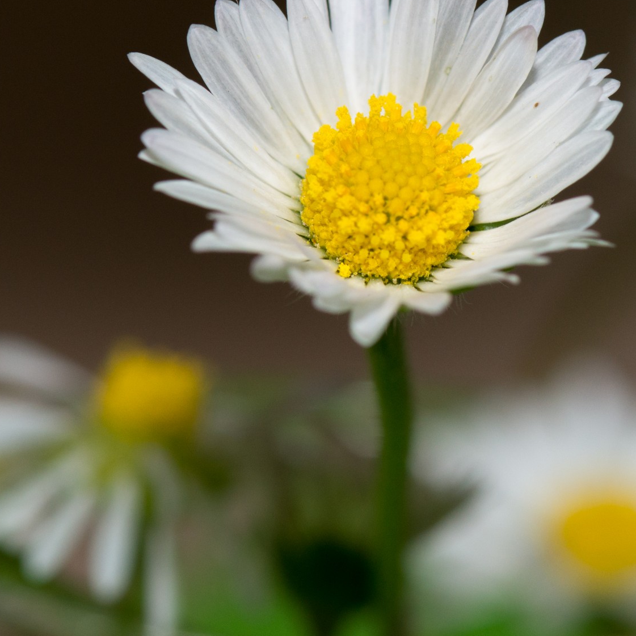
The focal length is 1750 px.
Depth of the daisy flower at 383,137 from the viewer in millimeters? around 78 millimeters
